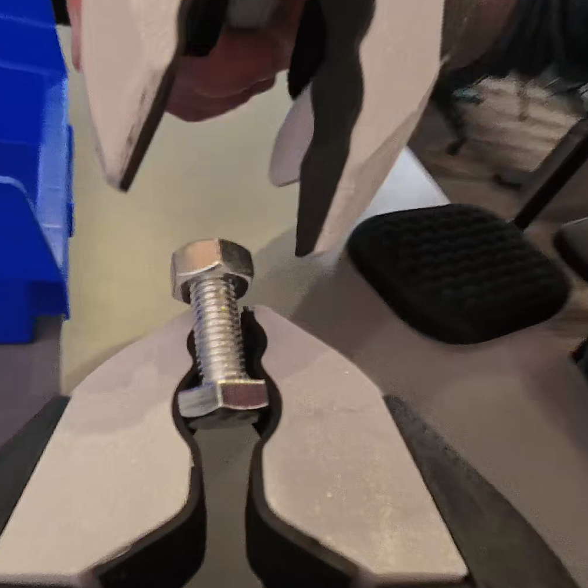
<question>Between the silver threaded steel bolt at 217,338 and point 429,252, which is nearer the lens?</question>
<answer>The silver threaded steel bolt at 217,338</answer>
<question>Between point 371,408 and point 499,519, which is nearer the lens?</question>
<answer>Point 499,519</answer>
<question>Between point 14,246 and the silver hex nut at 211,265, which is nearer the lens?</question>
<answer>The silver hex nut at 211,265</answer>
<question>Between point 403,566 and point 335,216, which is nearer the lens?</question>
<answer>Point 403,566</answer>
